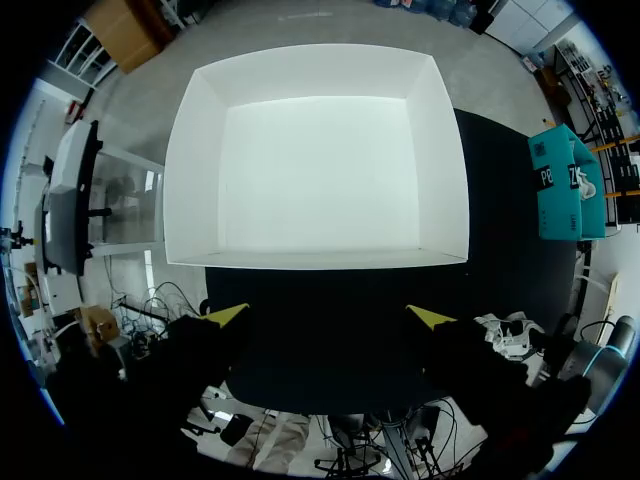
Question: Who's closer to the camera, point 150,242 or point 392,127?
Answer: point 392,127

Question: Between point 476,312 and point 178,199, what's the distance? Give it in centimetres.
Answer: 59.0 centimeters

Question: How far would I have to move to get from point 264,124 to point 150,242 in a straight line? Give it in centimetres.
Answer: 119.9 centimeters

Question: What distance separates point 476,312 from the camera? Give it in centimetres.
Answer: 35.3 centimeters

Question: What's the depth to point 392,277? Give it in centimetres.
Answer: 35.3 centimeters

Question: At what distance from the camera does point 264,124 appear? Give it in centimetres.
Answer: 34.6 centimeters

Question: depth of point 178,199
Give it in centimetres.
Answer: 23.7 centimeters

